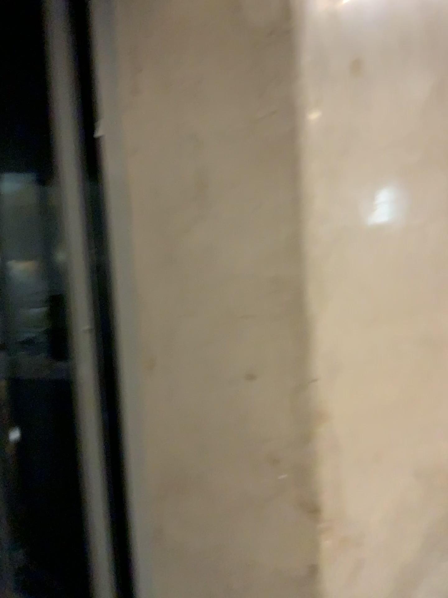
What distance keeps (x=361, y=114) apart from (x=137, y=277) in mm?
827

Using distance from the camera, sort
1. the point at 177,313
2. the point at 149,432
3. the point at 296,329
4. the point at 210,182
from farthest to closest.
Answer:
the point at 149,432, the point at 177,313, the point at 210,182, the point at 296,329

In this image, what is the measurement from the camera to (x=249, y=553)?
1.48 m

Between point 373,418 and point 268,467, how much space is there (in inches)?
14.4

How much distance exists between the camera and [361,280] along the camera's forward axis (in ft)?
4.78

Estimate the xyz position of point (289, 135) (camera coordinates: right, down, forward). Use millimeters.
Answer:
(164, -412, 1276)

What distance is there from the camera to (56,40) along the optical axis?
1.52 meters

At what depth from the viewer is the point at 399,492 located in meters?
1.66

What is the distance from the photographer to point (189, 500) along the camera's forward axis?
158cm

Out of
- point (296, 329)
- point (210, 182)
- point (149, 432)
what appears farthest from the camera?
point (149, 432)

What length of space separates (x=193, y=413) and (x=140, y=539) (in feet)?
1.71

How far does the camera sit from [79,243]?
158 cm

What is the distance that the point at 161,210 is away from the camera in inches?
59.6

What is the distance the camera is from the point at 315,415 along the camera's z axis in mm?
1324

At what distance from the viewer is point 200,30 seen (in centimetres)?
138

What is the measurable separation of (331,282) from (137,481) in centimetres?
92

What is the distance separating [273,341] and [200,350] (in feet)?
0.80

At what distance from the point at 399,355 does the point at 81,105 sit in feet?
4.23

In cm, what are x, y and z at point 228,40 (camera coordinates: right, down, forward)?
(1, -69, 133)

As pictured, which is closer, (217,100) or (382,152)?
(217,100)

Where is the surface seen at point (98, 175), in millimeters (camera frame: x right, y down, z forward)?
(-400, -385, 1578)

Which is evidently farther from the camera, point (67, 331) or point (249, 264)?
point (67, 331)
